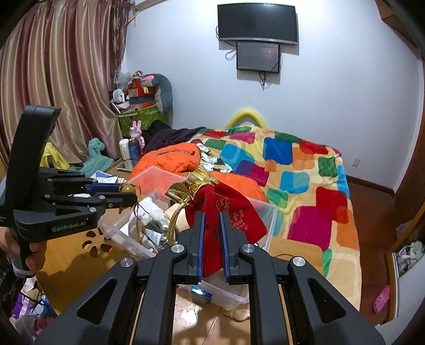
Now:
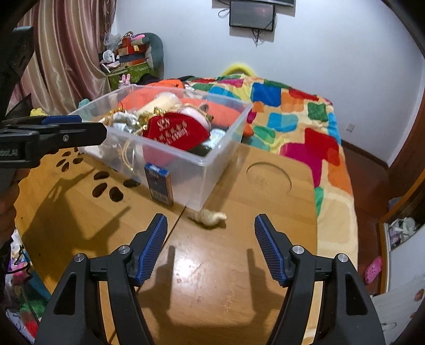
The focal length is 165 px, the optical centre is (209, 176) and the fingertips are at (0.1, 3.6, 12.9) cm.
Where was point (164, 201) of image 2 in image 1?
[204, 304]
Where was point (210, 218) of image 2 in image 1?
[243, 317]
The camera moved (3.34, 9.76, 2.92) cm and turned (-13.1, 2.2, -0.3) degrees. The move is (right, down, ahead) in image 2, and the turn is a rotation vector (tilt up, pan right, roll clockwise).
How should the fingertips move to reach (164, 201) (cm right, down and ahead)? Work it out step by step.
Same point in image 1: (204, 304)
Lens distortion: too large to triangulate
Estimated depth ≈ 16.8 cm
Right of the camera = (x - centre x) × depth / focal length = (164 - 209) × 16.8 / 165 = -4.6 cm
Down from the camera = (y - centre y) × depth / focal length = (201 - 176) × 16.8 / 165 = 2.5 cm
Offset = (right, down, depth) - fingertips = (-4.6, 2.5, 16.8) - (0.1, 3.6, 12.9) = (-4.7, -1.1, 3.9) cm
Between the fingers? no
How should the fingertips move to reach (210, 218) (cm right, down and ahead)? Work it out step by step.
Same point in image 1: (243, 317)
Lens distortion: too large to triangulate
Estimated depth ≈ 15.3 cm
Right of the camera = (x - centre x) × depth / focal length = (210 - 209) × 15.3 / 165 = 0.1 cm
Down from the camera = (y - centre y) × depth / focal length = (218 - 176) × 15.3 / 165 = 3.9 cm
Offset = (right, down, depth) - fingertips = (0.1, 3.9, 15.3) - (0.1, 3.6, 12.9) = (0.0, 0.3, 2.4) cm
Between the fingers? no
